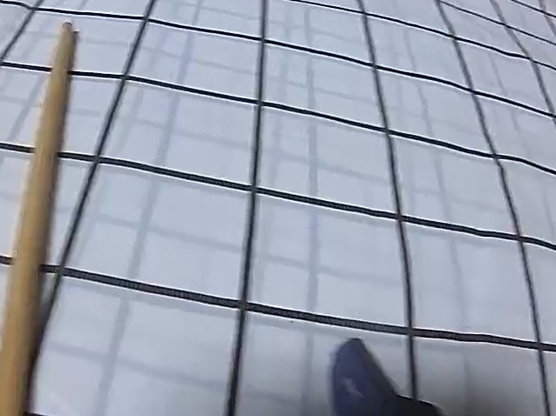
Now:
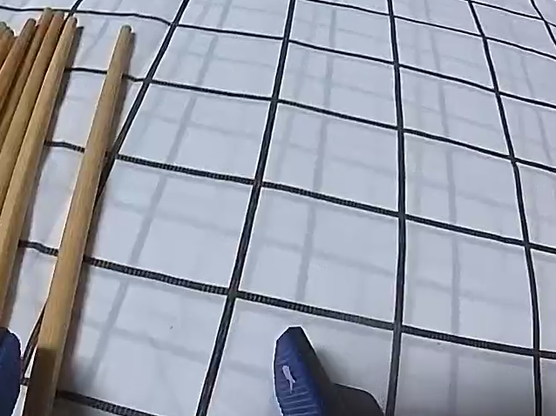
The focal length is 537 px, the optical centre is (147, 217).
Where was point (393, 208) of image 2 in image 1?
[244, 181]
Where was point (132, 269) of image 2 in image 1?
out of view
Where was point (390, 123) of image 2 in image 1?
[249, 97]
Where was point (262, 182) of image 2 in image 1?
[102, 158]
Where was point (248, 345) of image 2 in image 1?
[74, 324]
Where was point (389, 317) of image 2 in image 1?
[232, 294]
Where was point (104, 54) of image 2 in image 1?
out of view
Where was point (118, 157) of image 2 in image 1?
out of view
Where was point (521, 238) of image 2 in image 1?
[392, 211]
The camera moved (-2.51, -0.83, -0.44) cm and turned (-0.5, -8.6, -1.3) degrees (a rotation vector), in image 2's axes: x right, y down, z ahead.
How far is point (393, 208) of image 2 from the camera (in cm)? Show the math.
Match in image 1: (244, 181)
Lens distortion: too large to triangulate
Estimated depth ≈ 15.6 cm
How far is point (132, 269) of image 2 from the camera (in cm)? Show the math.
Match in image 1: out of view, so can't triangulate
Estimated depth ≈ 15.0 cm
